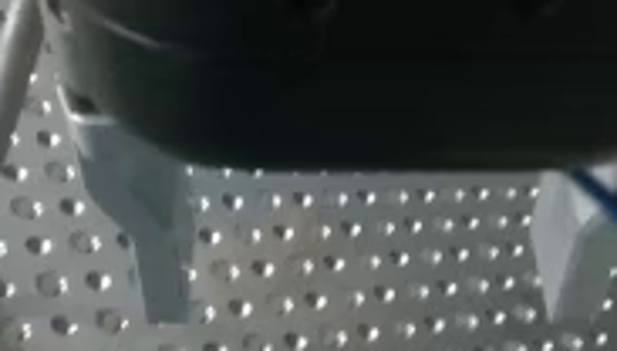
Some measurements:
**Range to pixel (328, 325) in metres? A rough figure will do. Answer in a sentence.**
Looking through the camera, pixel (328, 325) is about 0.32 m away.

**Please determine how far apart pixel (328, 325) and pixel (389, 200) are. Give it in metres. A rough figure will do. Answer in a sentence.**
Taking depth into account, pixel (328, 325) and pixel (389, 200) are 0.07 m apart.

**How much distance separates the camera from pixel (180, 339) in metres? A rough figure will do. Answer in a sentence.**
The distance from the camera to pixel (180, 339) is 0.29 m.

